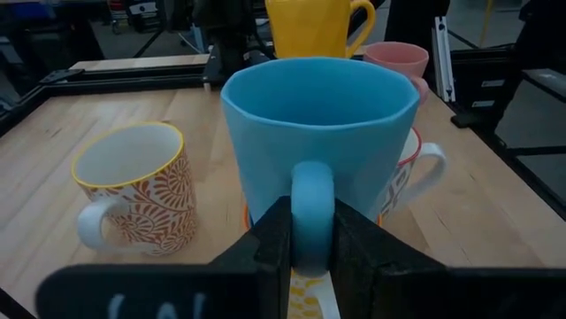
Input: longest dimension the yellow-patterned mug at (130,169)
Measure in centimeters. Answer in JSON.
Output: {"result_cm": 11.5}
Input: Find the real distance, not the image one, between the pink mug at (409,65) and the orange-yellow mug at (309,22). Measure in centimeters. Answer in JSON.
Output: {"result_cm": 17.0}
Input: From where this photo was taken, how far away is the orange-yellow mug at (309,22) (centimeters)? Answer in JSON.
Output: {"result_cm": 28.6}
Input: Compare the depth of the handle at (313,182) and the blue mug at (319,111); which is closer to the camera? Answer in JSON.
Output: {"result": "handle"}
